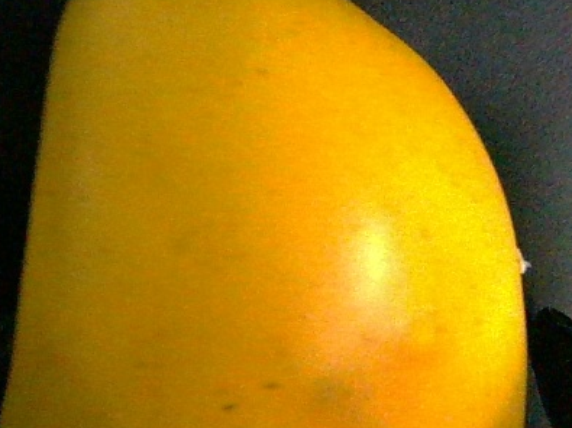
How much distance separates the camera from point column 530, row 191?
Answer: 0.101 meters
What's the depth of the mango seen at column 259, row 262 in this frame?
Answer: 0.059 meters
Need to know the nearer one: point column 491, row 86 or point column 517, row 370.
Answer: point column 517, row 370
